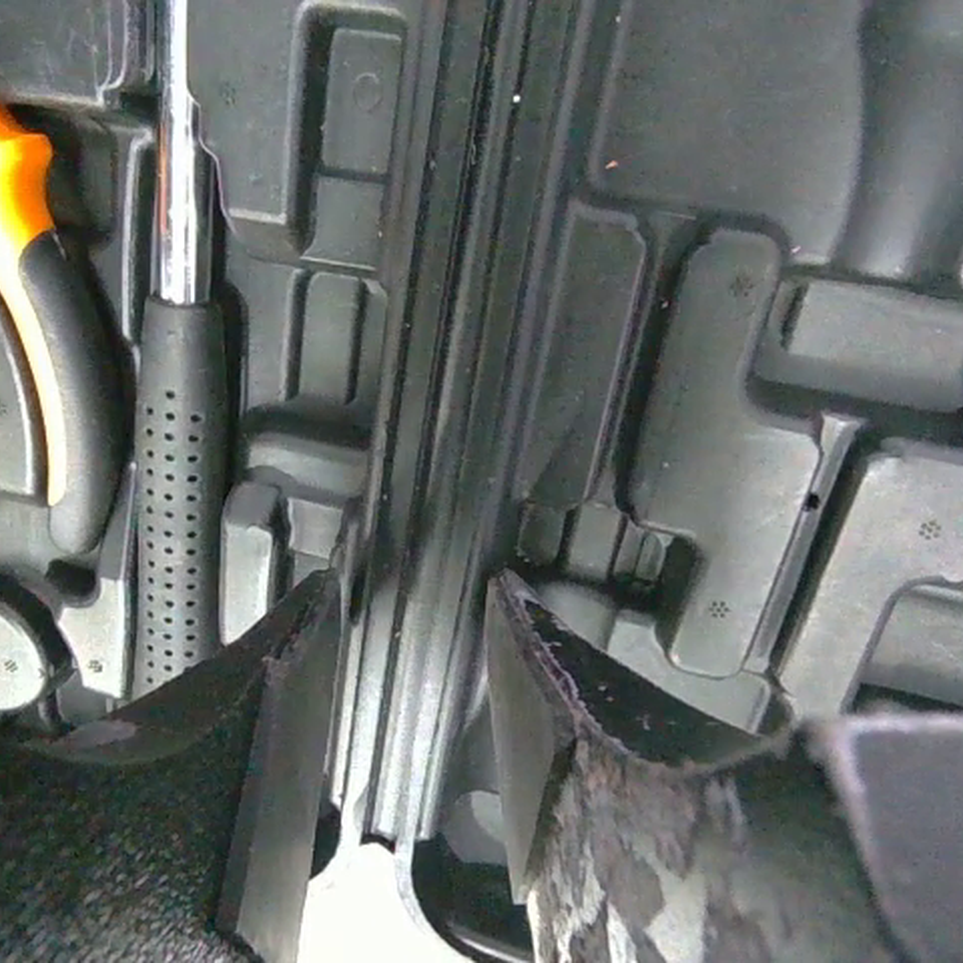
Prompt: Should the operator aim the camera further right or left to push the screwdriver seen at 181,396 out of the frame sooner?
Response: Right.

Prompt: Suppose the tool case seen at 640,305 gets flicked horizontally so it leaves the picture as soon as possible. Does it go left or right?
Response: Right.

